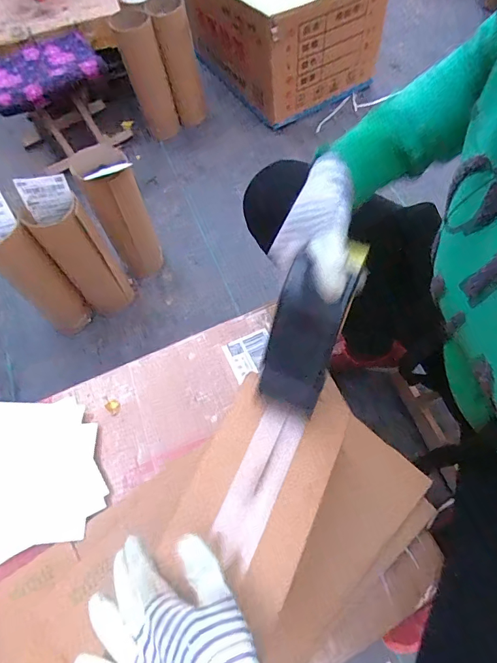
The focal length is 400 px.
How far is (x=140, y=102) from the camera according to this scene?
1252 mm

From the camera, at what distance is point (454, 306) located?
276mm

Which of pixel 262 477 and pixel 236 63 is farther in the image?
pixel 236 63

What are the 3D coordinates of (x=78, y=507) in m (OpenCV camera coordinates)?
(-0.209, 0.219, 0.521)

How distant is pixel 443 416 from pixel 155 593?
62.6 centimetres

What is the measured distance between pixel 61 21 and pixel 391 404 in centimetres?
128.1

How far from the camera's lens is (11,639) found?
0.47 m

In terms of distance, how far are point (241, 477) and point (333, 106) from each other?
1.23m

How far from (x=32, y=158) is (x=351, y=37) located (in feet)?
3.25

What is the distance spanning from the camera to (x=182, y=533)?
37.6 cm

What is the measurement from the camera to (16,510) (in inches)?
20.65

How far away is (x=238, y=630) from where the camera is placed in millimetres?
285

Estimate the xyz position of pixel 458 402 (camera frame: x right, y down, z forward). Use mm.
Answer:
(238, 80, 432)

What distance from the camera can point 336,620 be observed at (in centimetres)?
42.8

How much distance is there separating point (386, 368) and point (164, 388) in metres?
0.44

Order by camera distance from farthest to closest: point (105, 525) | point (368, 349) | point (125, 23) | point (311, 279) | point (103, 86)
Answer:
point (103, 86) → point (125, 23) → point (368, 349) → point (105, 525) → point (311, 279)

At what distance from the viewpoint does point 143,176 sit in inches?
44.33

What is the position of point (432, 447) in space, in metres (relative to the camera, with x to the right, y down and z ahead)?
(0.354, 0.220, 0.739)

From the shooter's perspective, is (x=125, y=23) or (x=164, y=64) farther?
(x=164, y=64)

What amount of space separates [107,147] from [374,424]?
1.02m

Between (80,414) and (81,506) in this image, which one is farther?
(80,414)

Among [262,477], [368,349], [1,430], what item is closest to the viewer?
[262,477]

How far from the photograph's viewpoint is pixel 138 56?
3.574 feet
